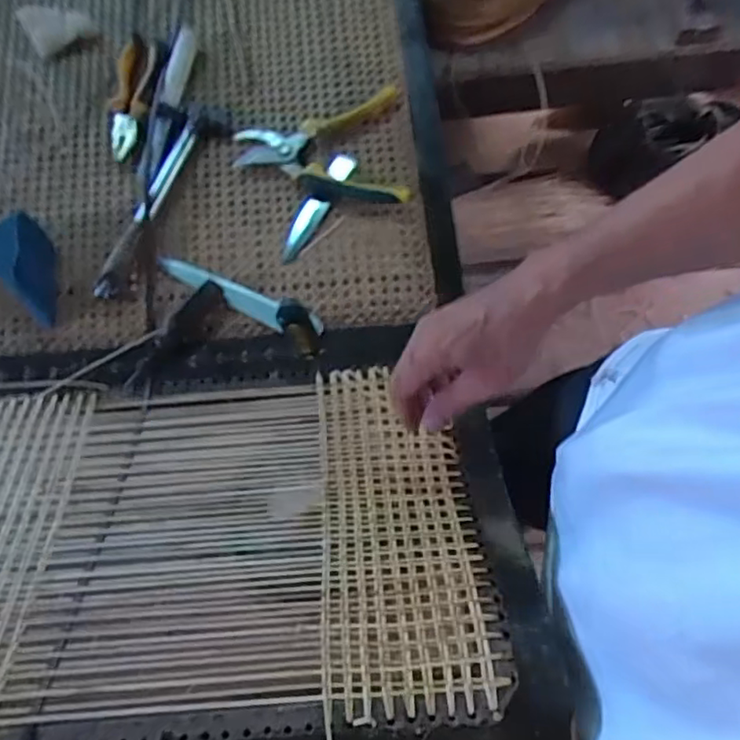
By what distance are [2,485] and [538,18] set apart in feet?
2.66

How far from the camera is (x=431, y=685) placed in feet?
1.26

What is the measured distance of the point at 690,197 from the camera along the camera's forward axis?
0.37 m

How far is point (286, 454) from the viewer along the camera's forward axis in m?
0.54

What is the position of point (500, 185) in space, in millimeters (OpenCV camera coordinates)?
(298, -422, 1396)

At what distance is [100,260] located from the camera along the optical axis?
0.63 metres

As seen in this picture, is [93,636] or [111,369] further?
[111,369]

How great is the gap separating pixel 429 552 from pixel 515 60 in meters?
0.65

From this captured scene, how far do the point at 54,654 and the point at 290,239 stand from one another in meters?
0.41

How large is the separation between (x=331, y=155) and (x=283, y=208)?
75mm

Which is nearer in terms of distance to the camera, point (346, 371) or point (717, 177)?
point (717, 177)

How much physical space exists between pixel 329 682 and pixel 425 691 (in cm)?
6.1

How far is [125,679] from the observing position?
39.9 cm

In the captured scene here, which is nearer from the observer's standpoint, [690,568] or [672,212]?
[690,568]

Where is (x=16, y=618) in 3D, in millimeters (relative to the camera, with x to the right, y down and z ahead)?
(-250, 176, 433)

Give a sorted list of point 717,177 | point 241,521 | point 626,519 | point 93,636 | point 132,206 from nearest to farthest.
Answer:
point 626,519 < point 717,177 < point 93,636 < point 241,521 < point 132,206

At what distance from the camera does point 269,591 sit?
0.44 metres

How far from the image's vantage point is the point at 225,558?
463 millimetres

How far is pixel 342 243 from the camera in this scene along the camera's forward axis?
24.27 inches

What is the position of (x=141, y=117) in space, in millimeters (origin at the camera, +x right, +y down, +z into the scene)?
(-246, -271, 658)

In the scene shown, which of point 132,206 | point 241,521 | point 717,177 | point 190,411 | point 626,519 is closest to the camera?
point 626,519

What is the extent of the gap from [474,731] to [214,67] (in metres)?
0.68

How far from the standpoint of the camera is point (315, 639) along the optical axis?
1.354 ft
